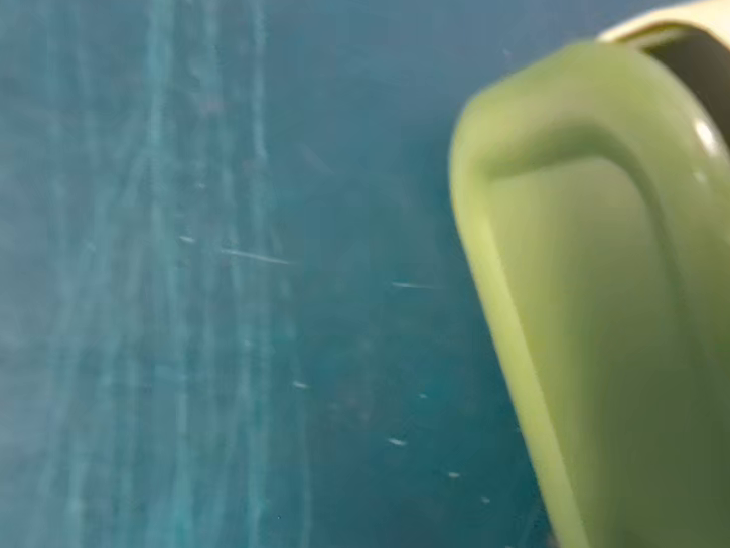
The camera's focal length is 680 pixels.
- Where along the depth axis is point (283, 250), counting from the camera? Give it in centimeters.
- Around 13.9cm.
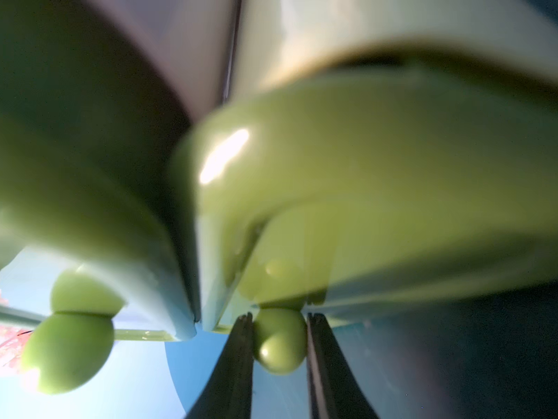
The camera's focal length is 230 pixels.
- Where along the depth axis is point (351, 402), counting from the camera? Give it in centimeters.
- Around 6.4cm.
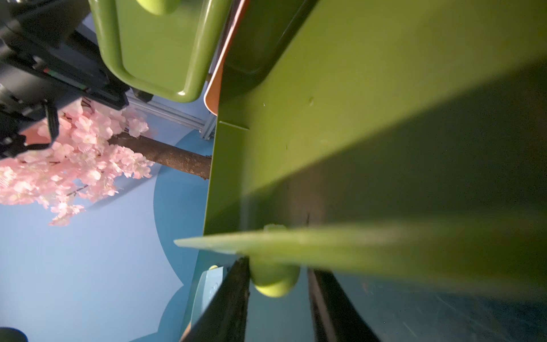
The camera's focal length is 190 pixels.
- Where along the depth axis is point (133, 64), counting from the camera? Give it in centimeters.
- Around 14.7cm.
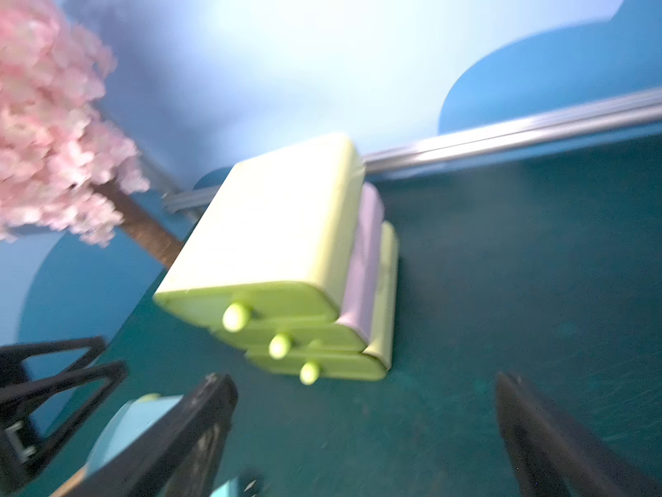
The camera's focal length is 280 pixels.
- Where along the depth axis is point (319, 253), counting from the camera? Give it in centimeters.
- Around 23.0cm.
